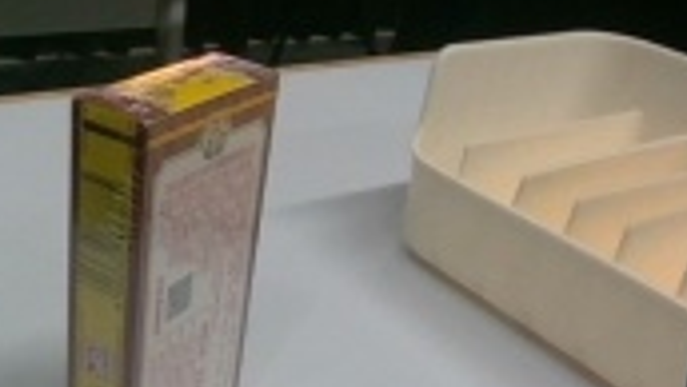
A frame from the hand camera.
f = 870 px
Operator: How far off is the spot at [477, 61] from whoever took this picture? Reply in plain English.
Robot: Seen from the camera, the spot at [477, 61] lies at a depth of 40.7 cm.
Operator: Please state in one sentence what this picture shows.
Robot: The picture shows a narrow printed box standing upright on a pale surface beside a cream-coloured tray with internal dividers.
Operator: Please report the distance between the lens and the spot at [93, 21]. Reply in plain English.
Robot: By my estimate, the spot at [93, 21] is 182.4 cm from the camera.
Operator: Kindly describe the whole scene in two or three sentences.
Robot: A slim box with yellow, brownish and pale printed faces stands on end on a light grey or white surface at the left. To its right is a cream-coloured open tray containing a row of slanted dividers. The background beyond the surface is mostly dark, and the image is somewhat blurry.
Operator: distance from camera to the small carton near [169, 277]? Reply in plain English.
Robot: Along the camera's viewing axis, the small carton near [169, 277] is 21.9 cm out.
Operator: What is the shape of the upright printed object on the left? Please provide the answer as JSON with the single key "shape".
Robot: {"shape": "rectangular box"}
